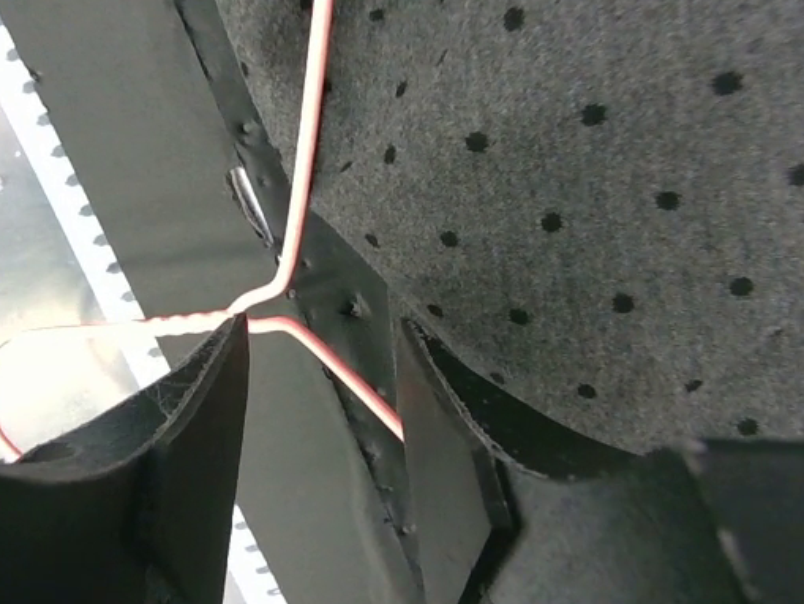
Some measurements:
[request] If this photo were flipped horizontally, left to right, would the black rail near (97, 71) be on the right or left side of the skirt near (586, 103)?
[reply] right
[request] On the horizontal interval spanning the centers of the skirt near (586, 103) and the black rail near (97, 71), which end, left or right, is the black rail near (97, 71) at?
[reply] left
